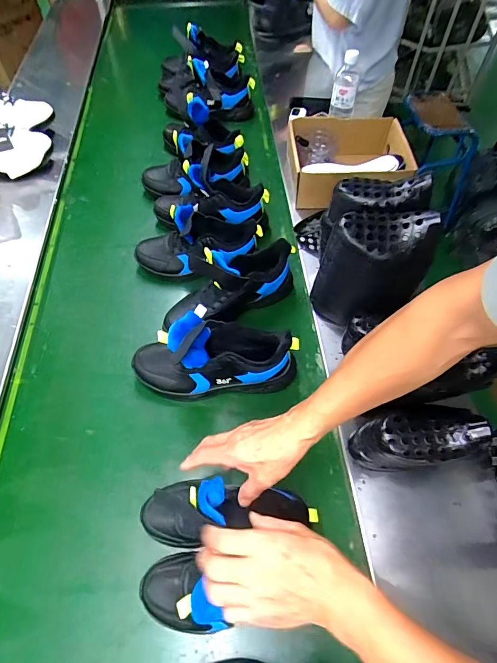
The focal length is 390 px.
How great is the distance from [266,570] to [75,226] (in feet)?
2.927

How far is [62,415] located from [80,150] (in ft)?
2.736

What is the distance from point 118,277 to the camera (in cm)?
87.1

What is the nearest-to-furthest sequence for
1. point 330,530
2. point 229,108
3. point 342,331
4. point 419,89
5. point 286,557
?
point 286,557, point 330,530, point 342,331, point 229,108, point 419,89

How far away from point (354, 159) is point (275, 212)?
1.002 ft

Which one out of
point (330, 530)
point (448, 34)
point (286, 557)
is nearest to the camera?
point (286, 557)

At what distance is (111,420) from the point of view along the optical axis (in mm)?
679

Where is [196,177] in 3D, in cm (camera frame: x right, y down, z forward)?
(-11.0, -32.7, 82.6)

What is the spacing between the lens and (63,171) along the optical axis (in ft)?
3.453

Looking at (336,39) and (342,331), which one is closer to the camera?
(342,331)

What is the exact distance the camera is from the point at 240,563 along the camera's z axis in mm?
381

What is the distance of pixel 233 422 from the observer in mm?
674

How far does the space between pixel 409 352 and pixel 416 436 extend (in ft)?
0.543

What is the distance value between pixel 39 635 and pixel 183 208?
70.3 cm

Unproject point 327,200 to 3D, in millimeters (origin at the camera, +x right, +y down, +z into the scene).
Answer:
(181, -302, 896)

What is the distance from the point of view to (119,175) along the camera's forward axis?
107.7cm

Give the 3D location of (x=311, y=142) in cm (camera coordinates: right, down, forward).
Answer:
(15.9, -47.5, 97.4)

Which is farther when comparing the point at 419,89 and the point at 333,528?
the point at 419,89

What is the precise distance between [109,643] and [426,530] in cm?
46.5

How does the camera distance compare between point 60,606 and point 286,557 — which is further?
point 60,606

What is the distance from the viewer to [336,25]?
1063mm

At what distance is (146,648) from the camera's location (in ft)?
1.685

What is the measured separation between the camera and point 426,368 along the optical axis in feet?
1.341
